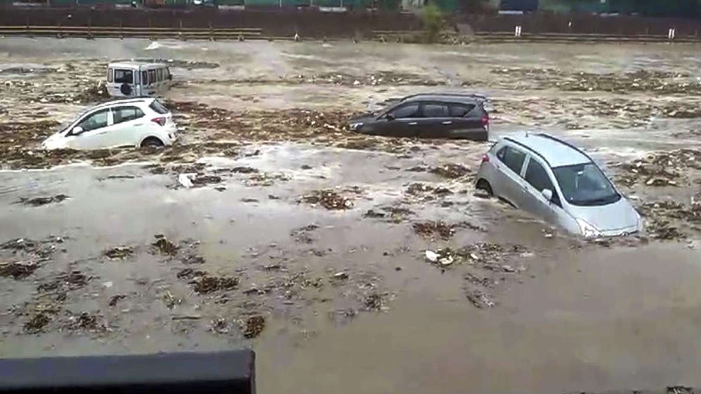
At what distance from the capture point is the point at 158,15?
53.6m

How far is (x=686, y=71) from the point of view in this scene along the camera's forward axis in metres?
41.5

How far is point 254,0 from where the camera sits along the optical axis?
2334 inches

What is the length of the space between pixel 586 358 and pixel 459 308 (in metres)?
2.08

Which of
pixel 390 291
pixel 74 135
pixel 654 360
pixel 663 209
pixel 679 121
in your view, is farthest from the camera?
pixel 679 121

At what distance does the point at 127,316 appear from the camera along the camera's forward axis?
11.0 metres

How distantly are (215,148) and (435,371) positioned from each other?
42.2 feet

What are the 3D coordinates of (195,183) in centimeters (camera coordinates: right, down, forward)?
(-354, -30, 1773)

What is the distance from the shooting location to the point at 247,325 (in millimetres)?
10700

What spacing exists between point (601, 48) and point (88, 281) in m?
45.2

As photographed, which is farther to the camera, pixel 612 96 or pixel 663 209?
pixel 612 96

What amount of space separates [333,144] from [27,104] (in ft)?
43.2

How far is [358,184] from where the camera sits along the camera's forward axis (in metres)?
18.1

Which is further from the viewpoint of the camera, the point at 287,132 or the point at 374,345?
the point at 287,132

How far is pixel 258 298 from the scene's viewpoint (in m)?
11.6

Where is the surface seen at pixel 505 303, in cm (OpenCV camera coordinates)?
(233, 160, 1170)

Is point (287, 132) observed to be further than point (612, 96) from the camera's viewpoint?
No

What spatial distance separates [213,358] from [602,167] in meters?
19.7

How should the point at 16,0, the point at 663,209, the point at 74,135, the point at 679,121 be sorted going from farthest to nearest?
the point at 16,0
the point at 679,121
the point at 74,135
the point at 663,209

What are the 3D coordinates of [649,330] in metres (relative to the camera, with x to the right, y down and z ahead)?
(4.20, 1.87, 10.97)

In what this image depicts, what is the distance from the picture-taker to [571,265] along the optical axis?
43.0ft

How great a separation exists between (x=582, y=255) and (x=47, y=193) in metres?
11.3

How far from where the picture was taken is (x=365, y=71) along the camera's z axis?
39.5 m
